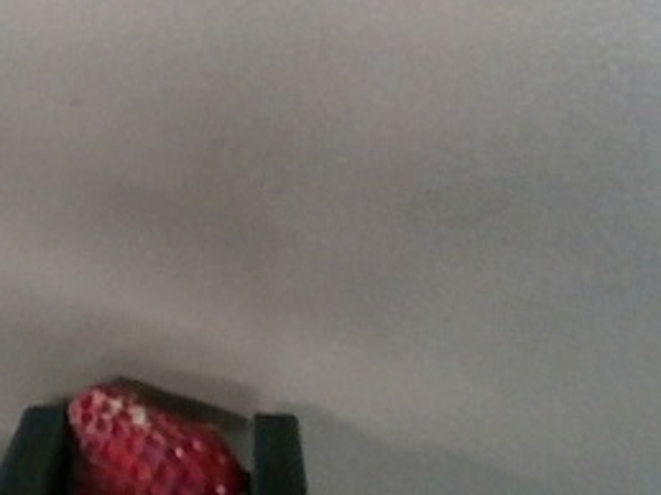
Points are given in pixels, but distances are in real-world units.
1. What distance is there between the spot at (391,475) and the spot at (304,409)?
It comes to 1.9 centimeters.
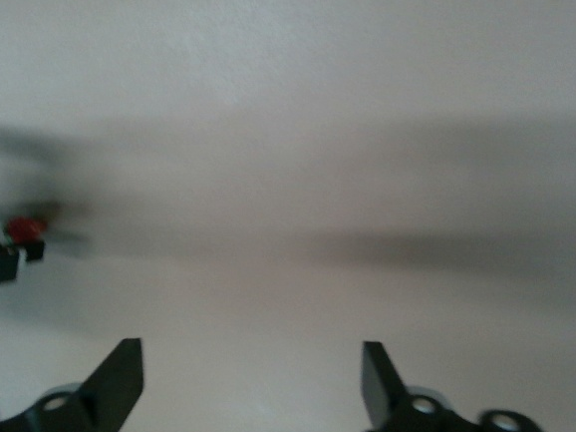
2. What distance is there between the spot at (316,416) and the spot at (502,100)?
It comes to 35.1 centimeters.
